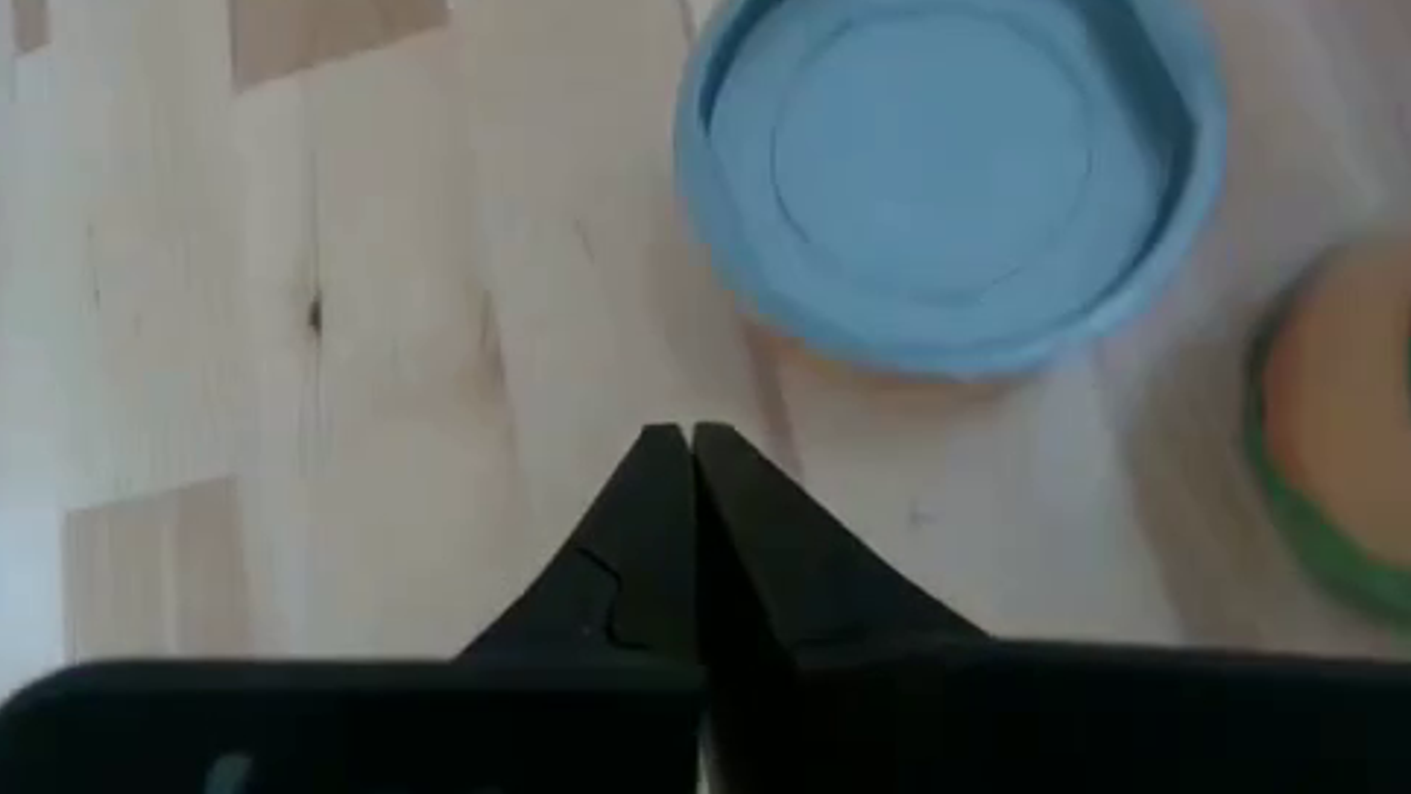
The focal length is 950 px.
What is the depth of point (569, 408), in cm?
15.4
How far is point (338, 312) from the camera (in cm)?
17.0
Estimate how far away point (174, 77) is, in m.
0.193
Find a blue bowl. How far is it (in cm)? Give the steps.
Position in the image: (955, 124)
Opposite edges: (674, 131), (1225, 131)
Size in the image = 1225 − 674 = 551 px
Real size ≈ 6.3 cm
Distance = focal length × real size ÷ size in the image = 950 × 6.3 ÷ 551 = 10.9 cm
